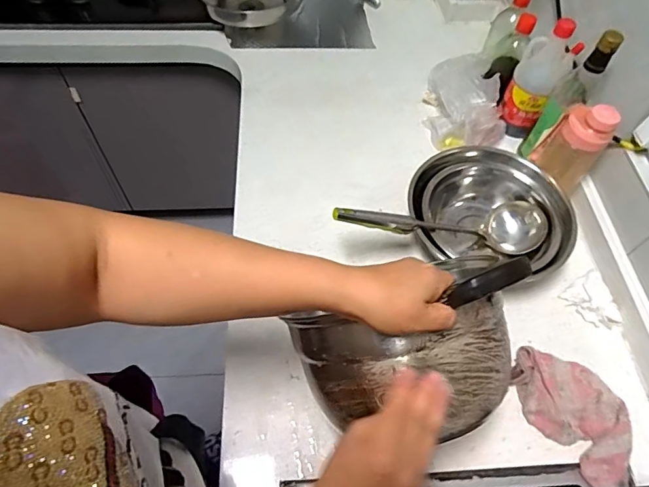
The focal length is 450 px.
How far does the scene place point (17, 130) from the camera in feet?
4.17

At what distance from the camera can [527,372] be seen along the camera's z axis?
0.61 metres

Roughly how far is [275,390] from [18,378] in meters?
0.40

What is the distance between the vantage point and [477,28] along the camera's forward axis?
1.06 meters

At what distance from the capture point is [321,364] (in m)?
0.45

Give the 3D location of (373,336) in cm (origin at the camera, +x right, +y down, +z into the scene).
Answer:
(4.4, 8.3, 40.7)

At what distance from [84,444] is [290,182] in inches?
22.23

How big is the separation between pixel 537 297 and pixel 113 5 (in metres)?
1.16

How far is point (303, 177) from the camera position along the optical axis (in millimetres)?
780

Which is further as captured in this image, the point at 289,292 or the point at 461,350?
the point at 461,350

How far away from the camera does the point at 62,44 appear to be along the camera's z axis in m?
1.02

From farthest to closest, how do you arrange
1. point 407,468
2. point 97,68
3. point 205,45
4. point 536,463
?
1. point 97,68
2. point 205,45
3. point 536,463
4. point 407,468

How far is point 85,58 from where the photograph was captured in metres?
1.02

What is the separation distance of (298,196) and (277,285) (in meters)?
0.42

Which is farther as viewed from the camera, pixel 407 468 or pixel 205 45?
pixel 205 45

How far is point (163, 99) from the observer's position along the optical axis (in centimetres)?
117.7

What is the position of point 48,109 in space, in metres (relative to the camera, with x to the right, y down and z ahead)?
(-0.737, -0.358, 1.216)

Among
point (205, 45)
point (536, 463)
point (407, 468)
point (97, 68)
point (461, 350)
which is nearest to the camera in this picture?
point (407, 468)

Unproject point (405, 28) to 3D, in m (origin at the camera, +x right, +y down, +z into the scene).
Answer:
(0.181, -0.482, 1.021)

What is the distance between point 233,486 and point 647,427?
0.55m

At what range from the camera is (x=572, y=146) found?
2.210 feet

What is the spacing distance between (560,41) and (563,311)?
431 millimetres

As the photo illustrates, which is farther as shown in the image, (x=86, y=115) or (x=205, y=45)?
(x=86, y=115)
